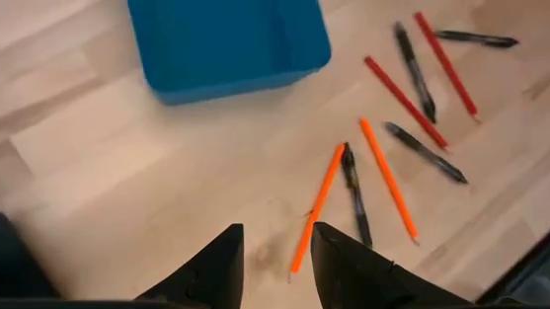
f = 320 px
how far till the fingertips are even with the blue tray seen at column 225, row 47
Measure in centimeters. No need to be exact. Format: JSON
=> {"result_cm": 30}
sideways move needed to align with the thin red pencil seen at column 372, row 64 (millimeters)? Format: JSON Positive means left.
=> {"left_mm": -155}
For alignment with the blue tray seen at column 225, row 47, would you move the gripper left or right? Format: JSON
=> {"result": "left"}
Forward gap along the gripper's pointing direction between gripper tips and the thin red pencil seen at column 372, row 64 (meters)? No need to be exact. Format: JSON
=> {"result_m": 0.33}
